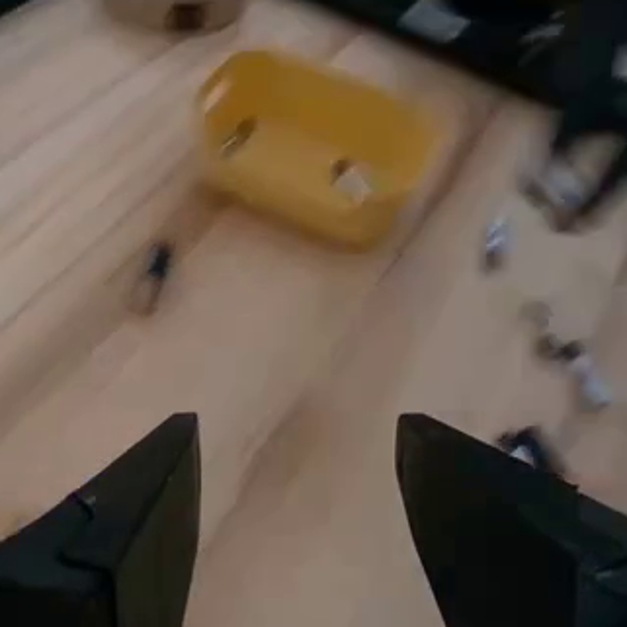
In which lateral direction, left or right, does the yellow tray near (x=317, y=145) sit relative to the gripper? right
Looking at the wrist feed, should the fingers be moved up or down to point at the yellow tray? up
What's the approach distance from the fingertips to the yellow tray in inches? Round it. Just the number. 16
